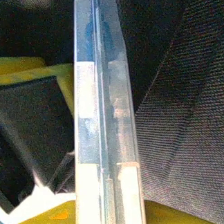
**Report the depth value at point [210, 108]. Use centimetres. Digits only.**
10.8

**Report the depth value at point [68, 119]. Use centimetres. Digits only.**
14.5

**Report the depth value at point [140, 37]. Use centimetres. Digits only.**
10.9

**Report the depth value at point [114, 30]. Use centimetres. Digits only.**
9.4

